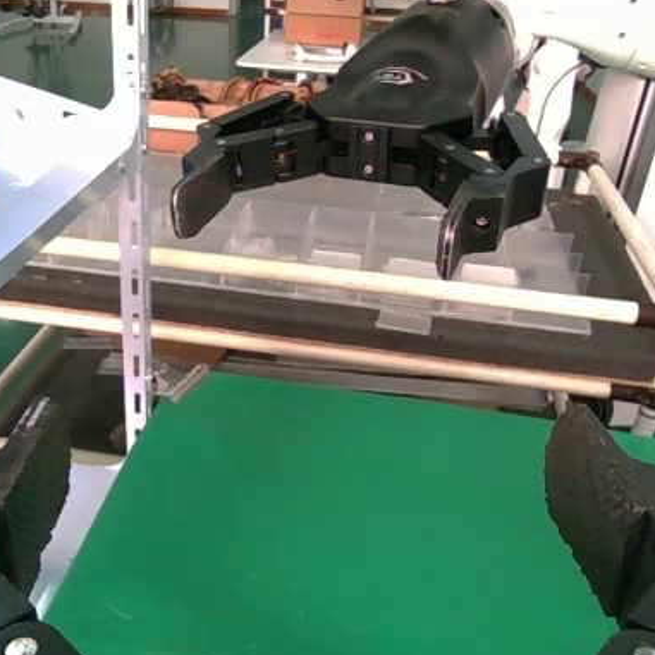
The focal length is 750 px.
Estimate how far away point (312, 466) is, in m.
0.724
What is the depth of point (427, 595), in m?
0.592
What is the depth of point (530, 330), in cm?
100.6
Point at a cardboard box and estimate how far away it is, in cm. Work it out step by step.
Location: (322, 6)
Endpoints: (286, 13), (363, 16)
Size in the image = √((363 - 286)² + (16 - 13)²) = 77 px
Actual size ≈ 30.6 cm
Distance = focal length · actual size / size in the image = 750 · 30.6 / 77 = 298.1 cm
